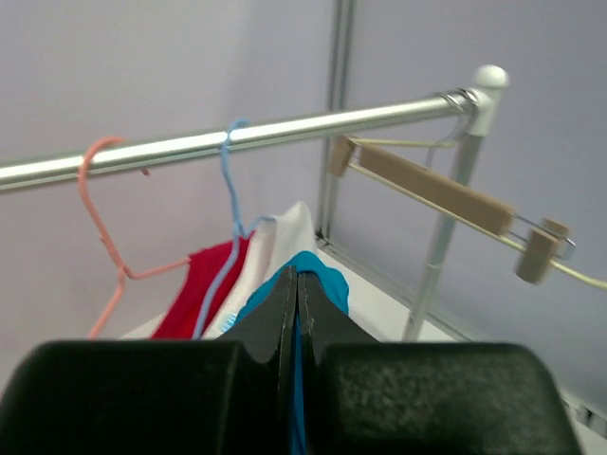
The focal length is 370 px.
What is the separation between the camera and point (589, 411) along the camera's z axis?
2.088 feet

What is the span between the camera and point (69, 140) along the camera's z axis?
0.471m

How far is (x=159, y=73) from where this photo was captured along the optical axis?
1.690ft

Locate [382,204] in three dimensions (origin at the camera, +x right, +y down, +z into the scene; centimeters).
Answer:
(17.5, -6.0, 83.2)

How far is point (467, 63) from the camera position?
589 mm

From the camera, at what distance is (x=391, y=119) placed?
1.031ft

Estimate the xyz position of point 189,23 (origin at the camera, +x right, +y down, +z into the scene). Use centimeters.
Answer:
(-16.2, -29.1, 51.2)

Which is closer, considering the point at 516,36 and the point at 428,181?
the point at 428,181

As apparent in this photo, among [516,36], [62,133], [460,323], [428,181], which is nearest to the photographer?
[428,181]

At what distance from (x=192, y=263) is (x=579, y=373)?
2.335ft

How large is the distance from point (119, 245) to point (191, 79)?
0.940ft

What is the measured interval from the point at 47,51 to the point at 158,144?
300 millimetres

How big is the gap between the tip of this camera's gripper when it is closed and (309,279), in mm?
21

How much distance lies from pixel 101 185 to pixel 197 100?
19.3cm

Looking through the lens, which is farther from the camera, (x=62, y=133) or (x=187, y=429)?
(x=62, y=133)

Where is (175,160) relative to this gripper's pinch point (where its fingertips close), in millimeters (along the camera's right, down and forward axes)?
(-85, -67, 99)

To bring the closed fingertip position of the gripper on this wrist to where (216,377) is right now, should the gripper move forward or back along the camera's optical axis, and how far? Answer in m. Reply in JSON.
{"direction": "back", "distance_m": 0.117}

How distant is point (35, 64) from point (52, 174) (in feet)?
0.953

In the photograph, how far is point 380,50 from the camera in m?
0.687

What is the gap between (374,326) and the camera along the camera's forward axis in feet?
2.341

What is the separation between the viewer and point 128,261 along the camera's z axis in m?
0.619

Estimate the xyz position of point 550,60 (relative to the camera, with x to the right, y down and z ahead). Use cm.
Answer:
(34.2, -23.8, 50.9)

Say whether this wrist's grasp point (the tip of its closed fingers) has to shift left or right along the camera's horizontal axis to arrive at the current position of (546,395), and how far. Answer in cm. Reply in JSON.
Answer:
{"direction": "right", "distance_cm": 2.3}

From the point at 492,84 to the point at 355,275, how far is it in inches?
22.43

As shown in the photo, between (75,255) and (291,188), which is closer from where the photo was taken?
(75,255)

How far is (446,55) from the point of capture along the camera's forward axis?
0.606m

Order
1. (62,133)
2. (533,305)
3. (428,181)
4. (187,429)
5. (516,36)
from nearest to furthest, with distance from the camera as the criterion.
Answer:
1. (187,429)
2. (428,181)
3. (62,133)
4. (516,36)
5. (533,305)
